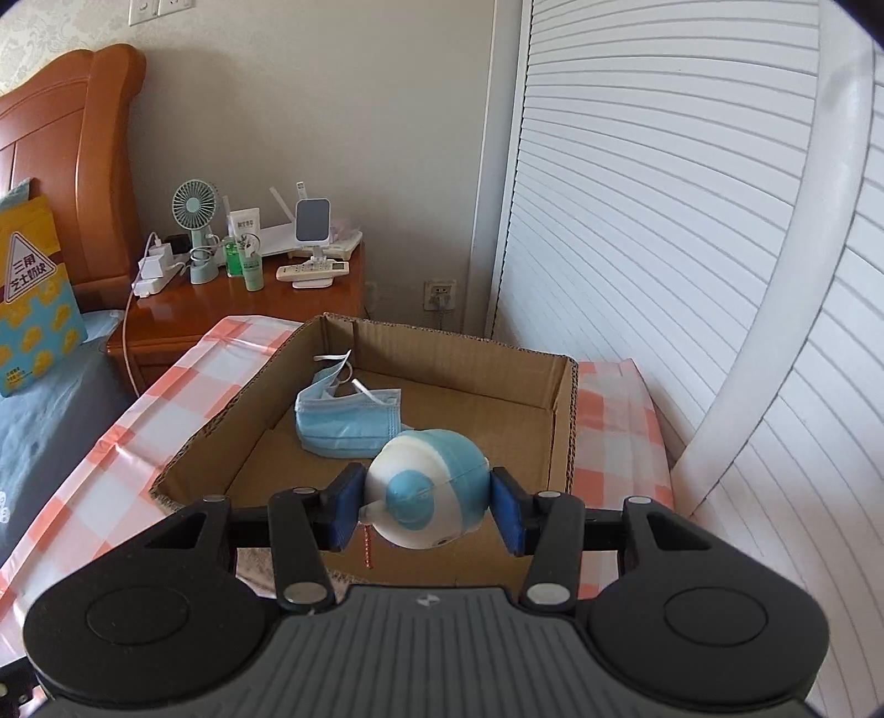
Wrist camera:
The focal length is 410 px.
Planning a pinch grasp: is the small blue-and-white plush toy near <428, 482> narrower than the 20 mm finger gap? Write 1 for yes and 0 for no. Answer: 0
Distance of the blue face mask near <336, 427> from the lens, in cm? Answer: The range from the camera to the blue face mask near <336, 427> is 31.9 cm.
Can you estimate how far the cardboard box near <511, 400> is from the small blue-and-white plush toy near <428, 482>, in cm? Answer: The small blue-and-white plush toy near <428, 482> and the cardboard box near <511, 400> are 29.3 cm apart.
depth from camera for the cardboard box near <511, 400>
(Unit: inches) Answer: In camera coordinates, the cardboard box near <511, 400> has a depth of 15.7 in.
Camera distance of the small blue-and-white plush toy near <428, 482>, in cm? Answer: The camera sees the small blue-and-white plush toy near <428, 482> at a depth of 11.7 cm.
